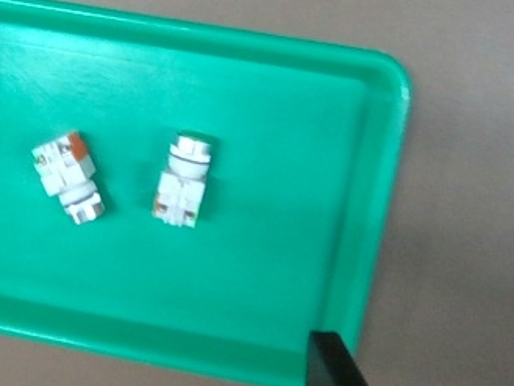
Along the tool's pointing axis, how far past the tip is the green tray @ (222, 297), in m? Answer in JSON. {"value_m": 0.295}
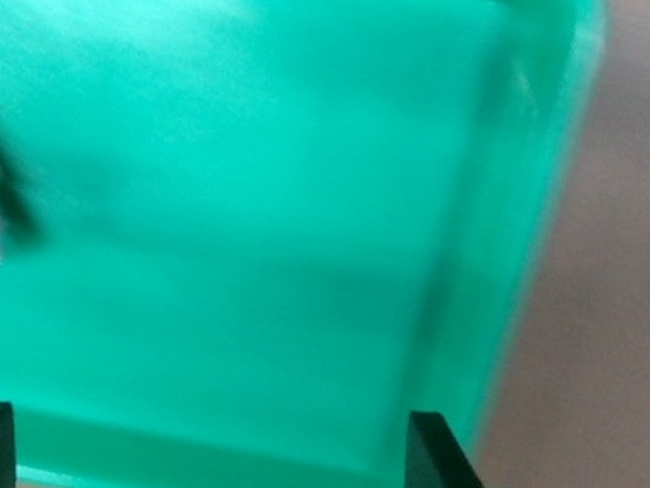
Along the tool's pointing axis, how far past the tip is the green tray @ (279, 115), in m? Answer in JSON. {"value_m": 0.101}
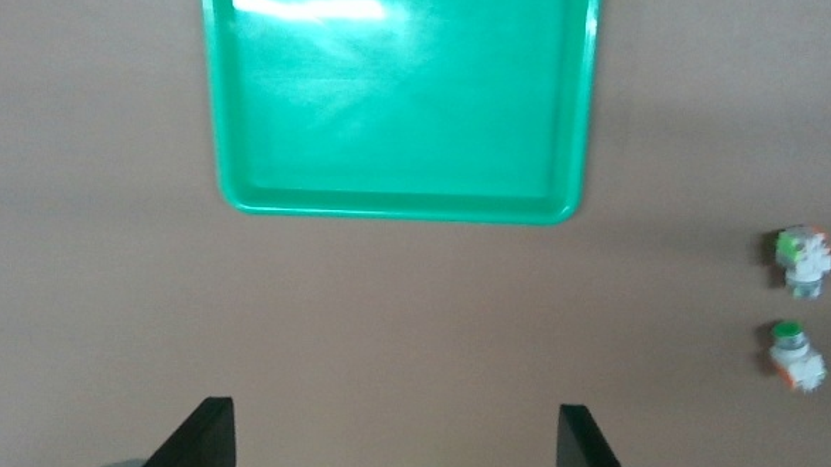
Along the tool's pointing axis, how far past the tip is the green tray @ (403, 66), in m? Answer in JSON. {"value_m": 0.352}
